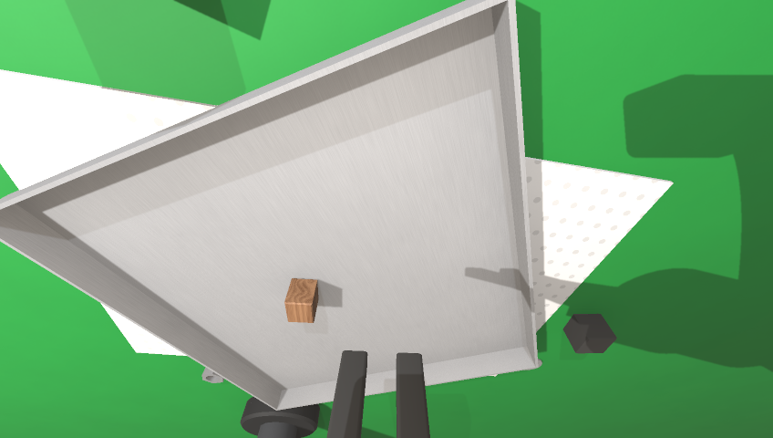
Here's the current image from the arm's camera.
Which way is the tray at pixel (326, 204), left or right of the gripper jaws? Left
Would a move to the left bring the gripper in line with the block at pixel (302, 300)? Yes
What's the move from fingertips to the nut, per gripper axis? Left 17.7 cm / down 17.4 cm / forward 10.9 cm
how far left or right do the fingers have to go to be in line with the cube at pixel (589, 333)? Right 16.1 cm
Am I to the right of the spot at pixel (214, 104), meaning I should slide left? Yes
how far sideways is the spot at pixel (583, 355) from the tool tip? Right 19.8 cm
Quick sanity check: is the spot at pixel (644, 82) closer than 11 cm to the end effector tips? No
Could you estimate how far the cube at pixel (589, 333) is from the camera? 23.0 cm
